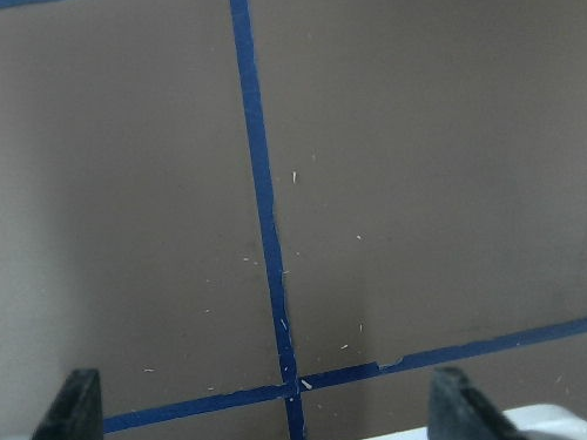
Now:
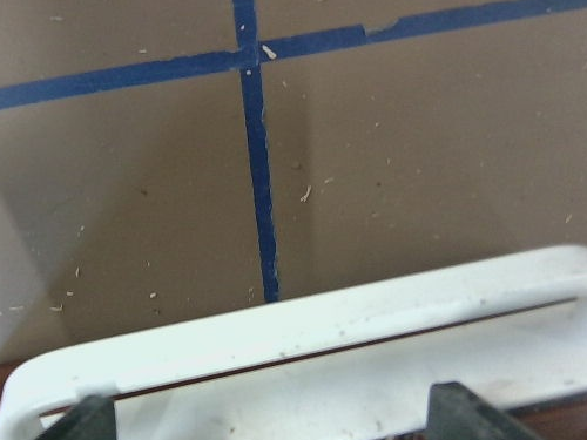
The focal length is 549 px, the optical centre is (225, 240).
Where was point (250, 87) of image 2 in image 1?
[293, 410]
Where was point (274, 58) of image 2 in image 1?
[310, 388]
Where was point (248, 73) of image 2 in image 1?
[291, 400]
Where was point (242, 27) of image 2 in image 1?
[285, 369]
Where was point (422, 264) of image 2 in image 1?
out of view
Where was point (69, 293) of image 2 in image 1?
out of view
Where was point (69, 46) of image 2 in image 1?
[156, 388]
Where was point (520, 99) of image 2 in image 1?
[511, 407]
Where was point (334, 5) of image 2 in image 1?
[353, 350]
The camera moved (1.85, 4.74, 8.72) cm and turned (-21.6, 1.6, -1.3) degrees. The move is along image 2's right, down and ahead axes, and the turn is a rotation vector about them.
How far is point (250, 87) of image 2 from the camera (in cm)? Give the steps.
In image 1: (293, 410)
Lens distortion: small
Corrected for the turn = (293, 410) rotated by (21.6, -1.6, 1.3) degrees = (273, 199)
Shift in y = 199 - 87 = 112 px
Pixels from centre = 199 - 240 = -41 px
Depth = (focal length * move down - pixels from centre * move ahead) / shift = (549 * 4.74 - (-41) * 8.72) / 112 = (2602.26 - (-357.52)) / 112 = 2959.78 / 112 = 26.4 cm
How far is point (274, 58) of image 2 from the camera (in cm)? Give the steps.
In image 1: (310, 388)
Lens distortion: small
Corrected for the turn = (310, 388) rotated by (21.6, -1.6, 1.3) degrees = (291, 179)
Shift in y = 179 - 58 = 121 px
Pixels from centre = 179 - 240 = -61 px
Depth = (focal length * move down - pixels from centre * move ahead) / shift = (549 * 4.74 - (-61) * 8.72) / 121 = (2602.26 - (-531.92)) / 121 = 3134.18 / 121 = 25.9 cm
